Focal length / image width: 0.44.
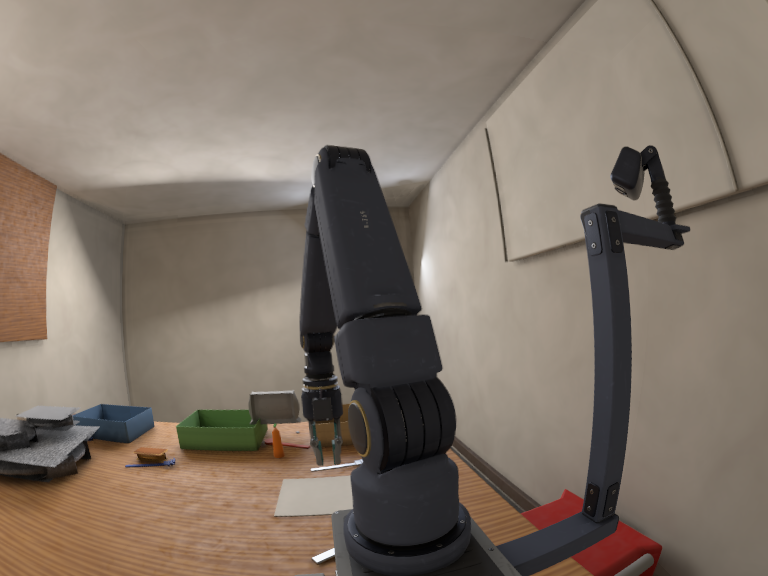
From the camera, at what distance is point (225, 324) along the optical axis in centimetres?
326.9

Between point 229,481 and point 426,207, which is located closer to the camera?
point 229,481

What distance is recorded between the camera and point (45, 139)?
1204mm

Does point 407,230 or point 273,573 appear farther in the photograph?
point 407,230

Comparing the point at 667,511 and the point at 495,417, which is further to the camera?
the point at 495,417

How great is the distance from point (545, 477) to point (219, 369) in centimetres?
315.4

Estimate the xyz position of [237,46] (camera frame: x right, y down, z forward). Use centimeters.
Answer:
(-63.8, -105.2, 110.5)

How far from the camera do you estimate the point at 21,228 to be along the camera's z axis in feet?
4.613

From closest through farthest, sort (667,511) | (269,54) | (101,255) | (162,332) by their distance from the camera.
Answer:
(667,511)
(269,54)
(101,255)
(162,332)

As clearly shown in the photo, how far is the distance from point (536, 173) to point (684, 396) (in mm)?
1108

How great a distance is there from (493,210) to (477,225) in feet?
0.766

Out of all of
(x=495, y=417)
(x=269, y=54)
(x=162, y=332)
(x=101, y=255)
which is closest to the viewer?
(x=269, y=54)

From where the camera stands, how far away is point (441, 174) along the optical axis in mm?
2670

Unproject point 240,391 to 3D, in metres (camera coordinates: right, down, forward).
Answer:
(-1.523, 1.098, 3.236)

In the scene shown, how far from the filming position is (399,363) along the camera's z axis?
0.947ft

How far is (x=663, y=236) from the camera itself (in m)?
0.346

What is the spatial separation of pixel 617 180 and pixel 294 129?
1.940 metres

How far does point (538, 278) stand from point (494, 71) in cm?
108.2

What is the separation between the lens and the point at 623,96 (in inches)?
31.27

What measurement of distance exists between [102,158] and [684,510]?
3.552 m

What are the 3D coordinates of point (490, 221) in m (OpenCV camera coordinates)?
(0.645, -0.403, 1.943)

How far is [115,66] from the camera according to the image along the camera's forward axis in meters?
0.957

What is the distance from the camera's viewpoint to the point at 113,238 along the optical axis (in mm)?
2865
